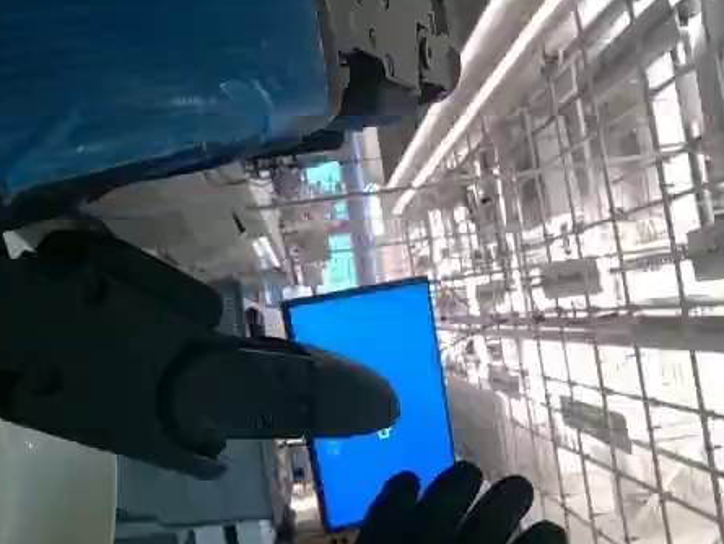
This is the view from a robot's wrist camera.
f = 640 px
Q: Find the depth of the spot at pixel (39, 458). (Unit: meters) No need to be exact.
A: 0.41 meters
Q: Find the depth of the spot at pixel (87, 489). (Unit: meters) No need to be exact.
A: 0.42 meters
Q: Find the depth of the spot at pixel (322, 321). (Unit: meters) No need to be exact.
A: 1.67 meters
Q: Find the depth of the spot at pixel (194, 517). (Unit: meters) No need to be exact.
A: 1.25 meters
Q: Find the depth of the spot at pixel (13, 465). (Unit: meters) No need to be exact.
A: 0.40 meters
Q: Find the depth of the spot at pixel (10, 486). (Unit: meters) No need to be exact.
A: 0.39 meters
